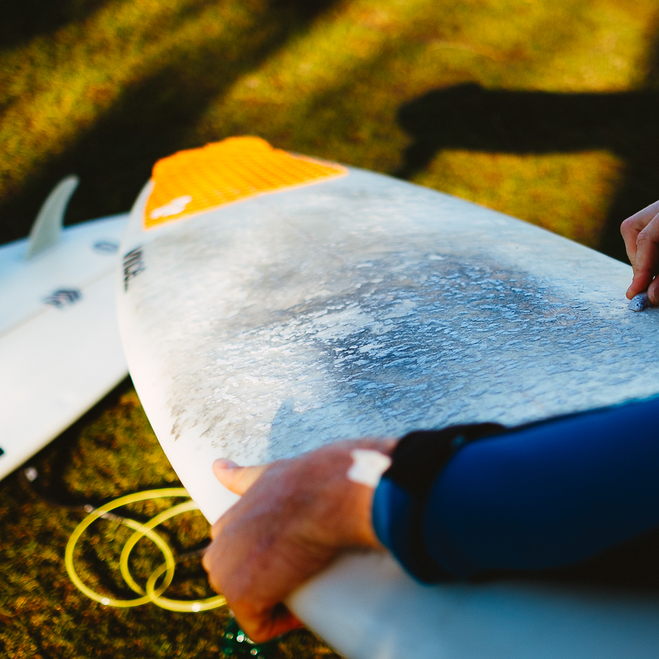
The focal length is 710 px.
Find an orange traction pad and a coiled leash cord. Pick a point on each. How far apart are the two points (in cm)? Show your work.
Orange traction pad: at (227, 177), depth ≈ 90.6 cm
Coiled leash cord: at (126, 551), depth ≈ 77.3 cm
Difference across the image ≈ 44.4 cm
Depth difference = 90.6 - 77.3 = 13.3 cm
Total distance = sqrt(difference across the image^2 + depth difference^2) = sqrt(44.4^2 + 13.3^2) = 46.3 cm
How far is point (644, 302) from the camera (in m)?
0.566
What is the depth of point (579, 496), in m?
0.364
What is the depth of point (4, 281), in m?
1.007
